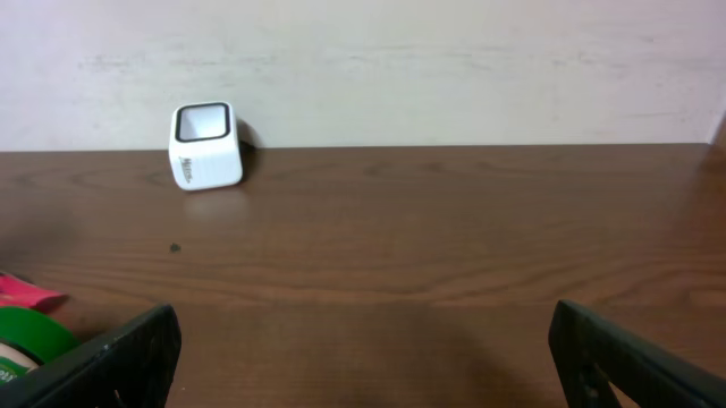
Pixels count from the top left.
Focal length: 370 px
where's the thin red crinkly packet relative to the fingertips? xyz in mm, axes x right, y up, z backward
(-292, -44, -220)
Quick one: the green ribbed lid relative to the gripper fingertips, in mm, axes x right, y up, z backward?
(-207, -46, -136)
